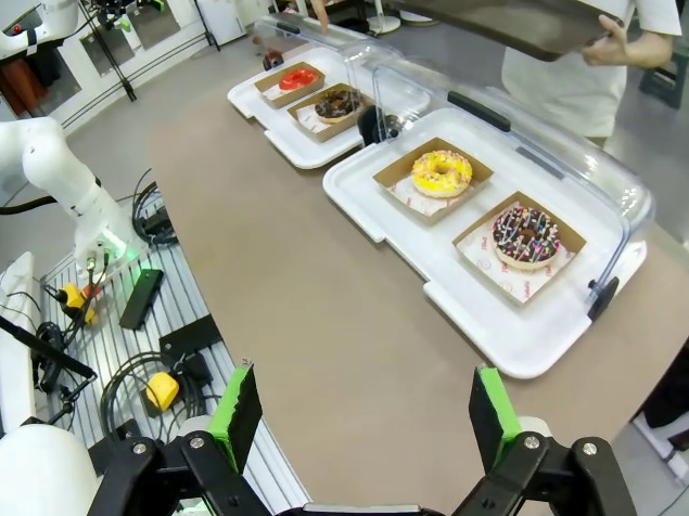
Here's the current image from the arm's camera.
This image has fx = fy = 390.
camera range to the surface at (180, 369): 65.6 cm
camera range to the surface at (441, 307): 47.0 cm
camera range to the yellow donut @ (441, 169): 59.7 cm
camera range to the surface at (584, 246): 48.4 cm
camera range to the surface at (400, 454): 39.6 cm
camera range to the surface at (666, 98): 188.8 cm
